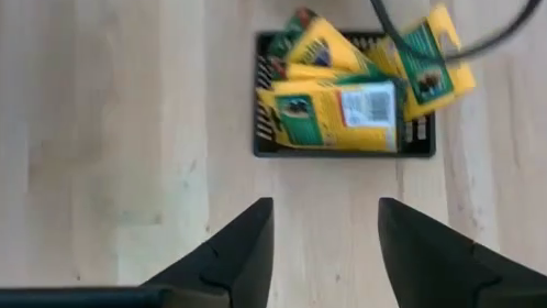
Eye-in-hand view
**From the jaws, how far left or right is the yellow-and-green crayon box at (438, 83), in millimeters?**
Right: 107 mm

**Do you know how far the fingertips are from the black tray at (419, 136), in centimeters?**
About 24.6 cm

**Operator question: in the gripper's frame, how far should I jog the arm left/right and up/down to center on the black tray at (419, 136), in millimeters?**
Right: 107 mm; down: 47 mm

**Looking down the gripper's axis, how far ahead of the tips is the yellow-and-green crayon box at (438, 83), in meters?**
About 0.189 m

